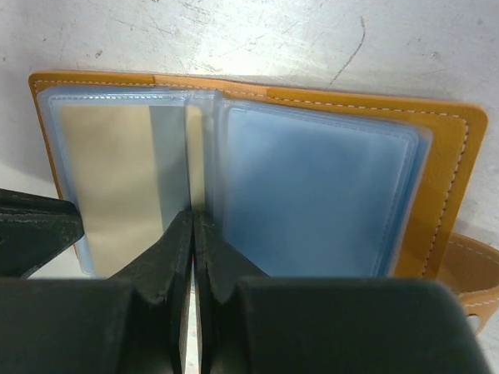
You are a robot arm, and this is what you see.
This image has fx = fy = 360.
<question>The gripper tips — how far from the short tan strap at pixel (478, 271)?
(A) 9.8 centimetres
(B) 40.7 centimetres
(C) 19.9 centimetres</question>
<answer>(A)</answer>
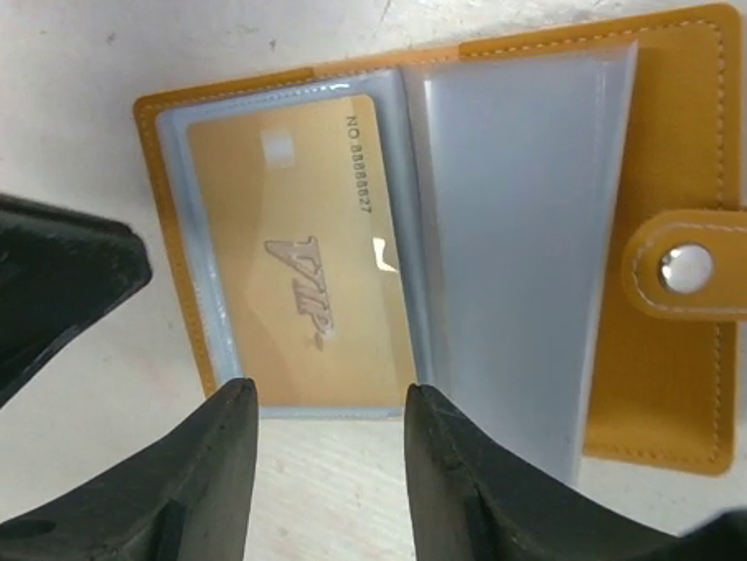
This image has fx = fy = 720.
<question>The gripper tips — how far from the card holder at pixel (660, 416)?
(A) 18.7 centimetres
(B) 4.6 centimetres
(C) 9.3 centimetres
(D) 2.3 centimetres</question>
<answer>(C)</answer>
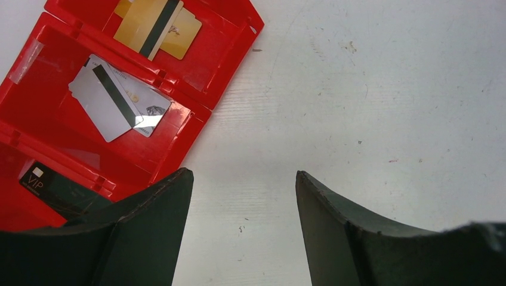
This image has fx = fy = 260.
<question>The gripper tips — how far from the red tray at pixel (49, 135)?
(A) 13.1 centimetres
(B) 24.6 centimetres</question>
<answer>(B)</answer>
